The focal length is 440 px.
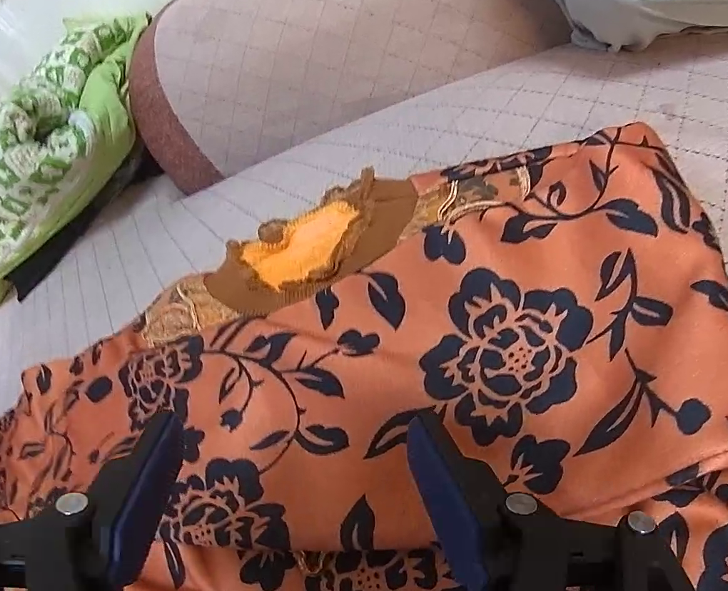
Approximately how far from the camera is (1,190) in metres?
0.381

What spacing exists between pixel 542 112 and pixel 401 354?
21.1 centimetres

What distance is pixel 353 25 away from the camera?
0.367 meters

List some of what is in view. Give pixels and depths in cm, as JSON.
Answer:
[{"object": "green-and-white patterned cushion", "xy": [33, 168], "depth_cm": 36.3}, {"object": "pink cylindrical bolster", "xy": [318, 47], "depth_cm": 38.5}, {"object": "quilted bedcover", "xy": [639, 97], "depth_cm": 23.9}, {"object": "orange garment", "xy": [461, 368], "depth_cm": 17.7}]

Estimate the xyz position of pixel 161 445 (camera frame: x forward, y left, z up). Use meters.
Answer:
(0.091, 0.046, -0.036)

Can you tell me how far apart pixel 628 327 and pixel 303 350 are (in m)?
0.150

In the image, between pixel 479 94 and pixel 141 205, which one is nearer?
pixel 479 94

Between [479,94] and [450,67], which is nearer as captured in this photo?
[479,94]

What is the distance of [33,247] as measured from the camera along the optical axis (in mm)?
486

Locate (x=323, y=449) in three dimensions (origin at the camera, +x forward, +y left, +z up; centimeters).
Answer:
(17.8, 1.6, -6.5)

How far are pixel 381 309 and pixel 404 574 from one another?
12.0 cm

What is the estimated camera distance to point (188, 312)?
11.26 inches

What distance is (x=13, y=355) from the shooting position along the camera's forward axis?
1.530ft

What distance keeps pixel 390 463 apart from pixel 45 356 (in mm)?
453

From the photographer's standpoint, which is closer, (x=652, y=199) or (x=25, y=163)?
(x=652, y=199)

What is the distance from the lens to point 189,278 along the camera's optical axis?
30.4 centimetres

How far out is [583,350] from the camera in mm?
157

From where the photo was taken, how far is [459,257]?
0.680 feet
